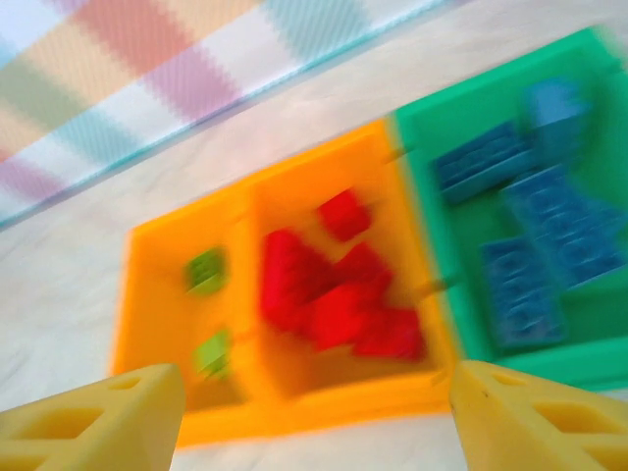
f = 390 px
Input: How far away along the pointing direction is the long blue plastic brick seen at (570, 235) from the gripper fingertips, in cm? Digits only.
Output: 12.8
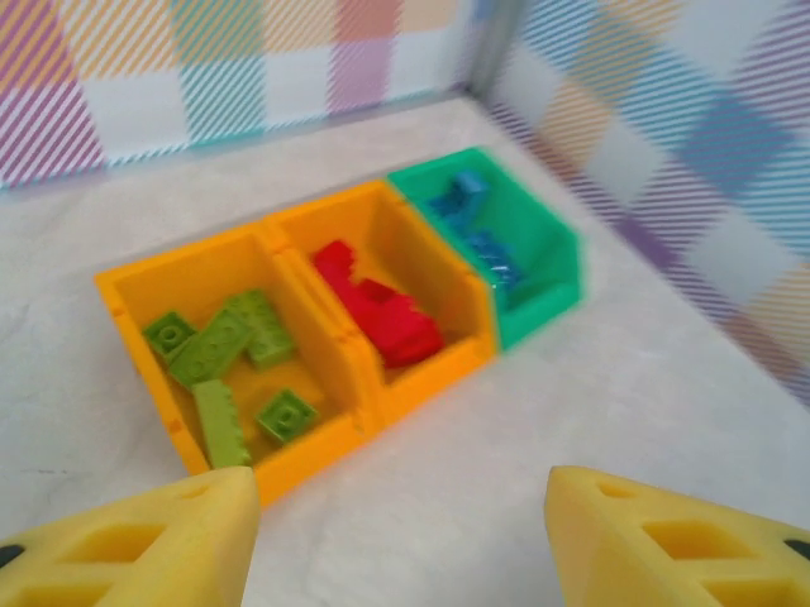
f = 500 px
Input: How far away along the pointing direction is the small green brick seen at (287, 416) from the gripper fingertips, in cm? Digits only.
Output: 21.6
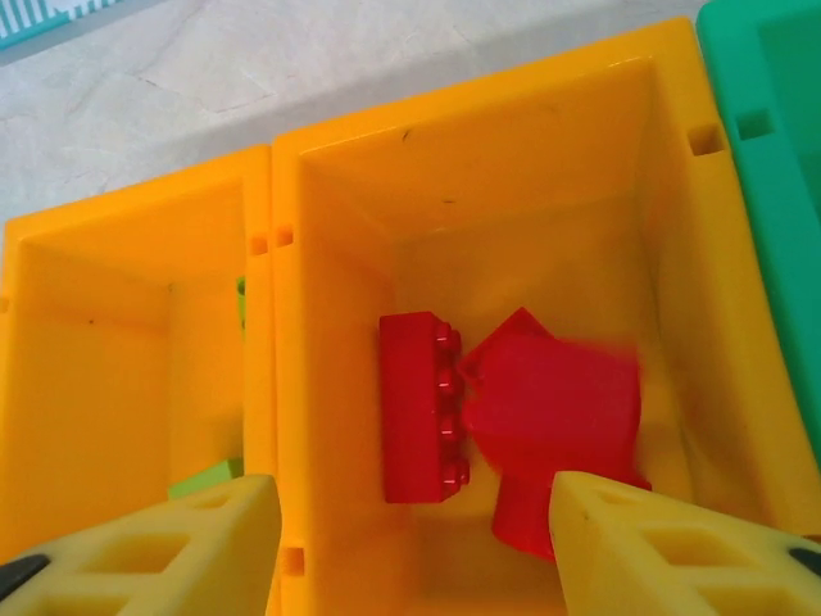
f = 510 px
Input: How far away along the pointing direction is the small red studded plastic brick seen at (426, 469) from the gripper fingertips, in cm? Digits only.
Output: 5.7
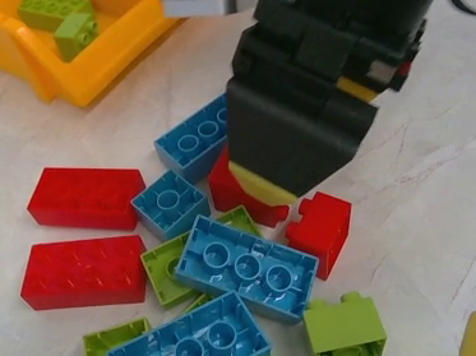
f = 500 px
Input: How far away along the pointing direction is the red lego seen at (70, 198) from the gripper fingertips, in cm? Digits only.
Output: 18.7
